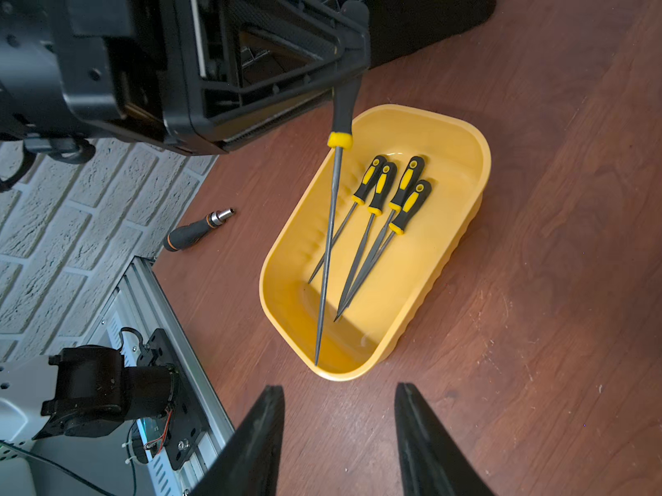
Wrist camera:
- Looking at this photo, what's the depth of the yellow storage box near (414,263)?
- Roughly 28.8 centimetres.
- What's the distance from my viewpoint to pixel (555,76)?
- Pixel (555,76) sits about 26.8 centimetres away.
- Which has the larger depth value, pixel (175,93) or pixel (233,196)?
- Pixel (233,196) is the farther one.
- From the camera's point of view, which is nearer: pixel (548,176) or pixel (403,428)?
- pixel (403,428)
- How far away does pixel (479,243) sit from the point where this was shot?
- Around 26.2 centimetres.
